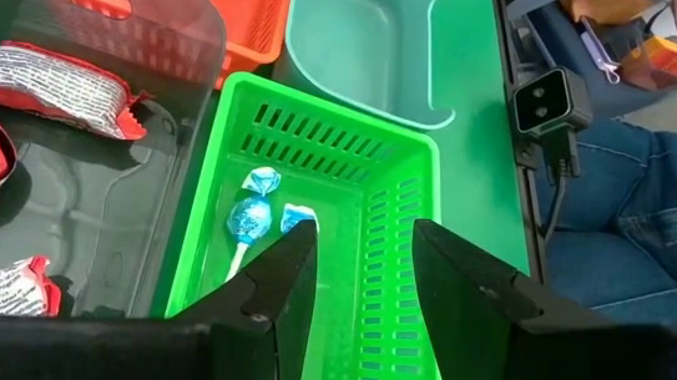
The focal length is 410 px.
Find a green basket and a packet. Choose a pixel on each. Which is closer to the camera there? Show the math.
Green basket: pixel (358, 168), depth ≈ 23.1 cm
Packet: pixel (38, 81), depth ≈ 17.0 cm
Depths: 17.0 < 23.1
Closer to the camera: packet
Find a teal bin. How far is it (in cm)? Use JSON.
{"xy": [355, 57], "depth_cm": 28.9}
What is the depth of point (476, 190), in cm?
29.5
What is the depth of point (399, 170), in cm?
22.3
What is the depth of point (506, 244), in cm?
28.7
